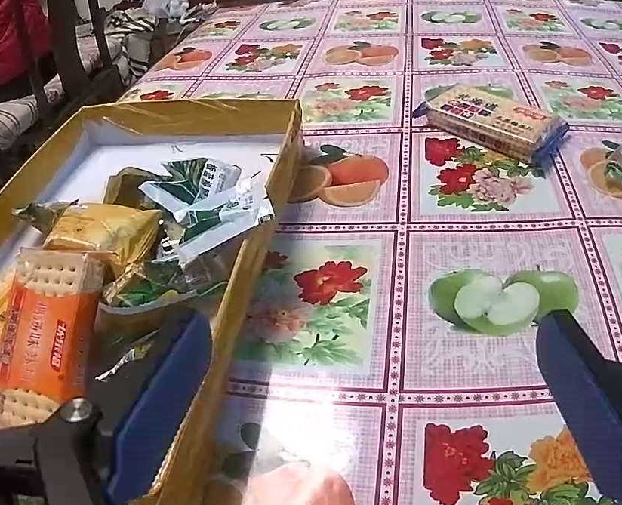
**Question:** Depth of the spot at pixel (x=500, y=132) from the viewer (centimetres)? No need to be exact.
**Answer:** Estimated at 32 cm.

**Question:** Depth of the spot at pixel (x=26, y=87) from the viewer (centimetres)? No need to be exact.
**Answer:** Estimated at 111 cm.

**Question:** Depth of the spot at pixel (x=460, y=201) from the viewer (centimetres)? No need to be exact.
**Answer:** Estimated at 30 cm.

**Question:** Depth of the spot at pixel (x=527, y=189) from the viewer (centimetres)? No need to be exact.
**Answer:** Estimated at 30 cm.

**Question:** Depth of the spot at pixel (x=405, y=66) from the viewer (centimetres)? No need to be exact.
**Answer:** Estimated at 47 cm.

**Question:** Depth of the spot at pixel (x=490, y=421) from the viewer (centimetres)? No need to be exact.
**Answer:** Estimated at 19 cm.

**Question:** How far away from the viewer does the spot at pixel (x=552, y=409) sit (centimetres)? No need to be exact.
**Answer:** The camera is 19 cm from the spot at pixel (x=552, y=409).

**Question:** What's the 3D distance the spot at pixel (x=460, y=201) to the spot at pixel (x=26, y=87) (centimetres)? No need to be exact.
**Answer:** approx 130 cm

